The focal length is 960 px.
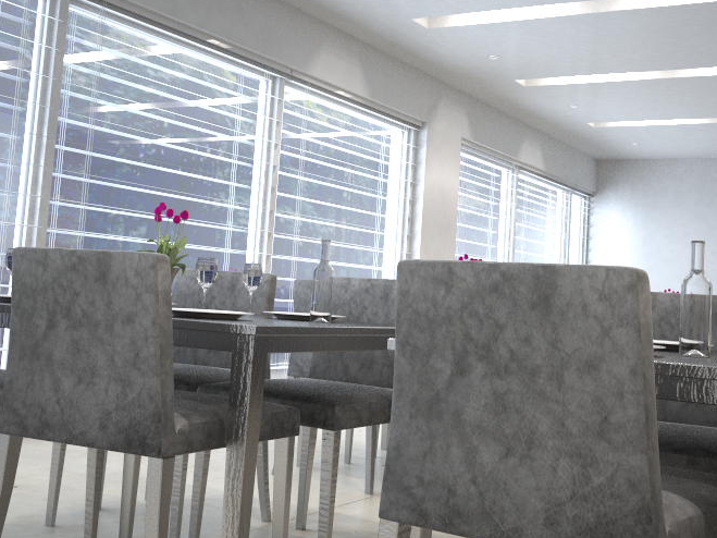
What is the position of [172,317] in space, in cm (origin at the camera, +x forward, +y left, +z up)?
(204, 39, -10)

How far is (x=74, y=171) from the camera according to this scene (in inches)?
189

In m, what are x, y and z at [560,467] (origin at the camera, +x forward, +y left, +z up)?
(1.26, -0.26, -0.26)

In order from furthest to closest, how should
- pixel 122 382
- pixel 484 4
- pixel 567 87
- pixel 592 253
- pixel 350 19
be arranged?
pixel 592 253
pixel 567 87
pixel 350 19
pixel 484 4
pixel 122 382

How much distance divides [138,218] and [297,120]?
5.17 ft

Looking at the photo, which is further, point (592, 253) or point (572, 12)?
point (592, 253)

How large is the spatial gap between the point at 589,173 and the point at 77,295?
964cm

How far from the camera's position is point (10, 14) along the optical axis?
4.43 meters

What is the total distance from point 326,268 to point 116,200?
3007 millimetres

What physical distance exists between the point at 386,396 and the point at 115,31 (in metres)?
3.18

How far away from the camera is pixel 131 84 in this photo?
5.09 m

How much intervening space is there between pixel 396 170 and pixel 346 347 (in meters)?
5.37

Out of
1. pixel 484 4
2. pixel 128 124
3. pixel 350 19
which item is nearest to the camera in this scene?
pixel 128 124

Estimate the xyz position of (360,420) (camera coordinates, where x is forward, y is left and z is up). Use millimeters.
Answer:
(2414, -7, -374)

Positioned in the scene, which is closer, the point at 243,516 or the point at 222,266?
the point at 243,516

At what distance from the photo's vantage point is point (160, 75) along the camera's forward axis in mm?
5266

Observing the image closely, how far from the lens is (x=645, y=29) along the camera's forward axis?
19.5 ft

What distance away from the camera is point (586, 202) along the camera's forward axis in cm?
1111

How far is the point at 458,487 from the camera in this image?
135 centimetres

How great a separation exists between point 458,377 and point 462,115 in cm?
693

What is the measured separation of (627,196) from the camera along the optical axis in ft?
36.1

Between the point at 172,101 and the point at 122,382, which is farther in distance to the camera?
the point at 172,101

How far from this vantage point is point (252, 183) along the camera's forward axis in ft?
19.7
